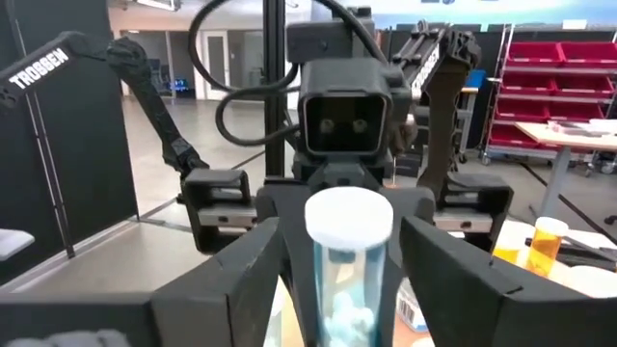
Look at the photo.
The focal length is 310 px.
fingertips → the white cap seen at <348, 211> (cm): 1.8
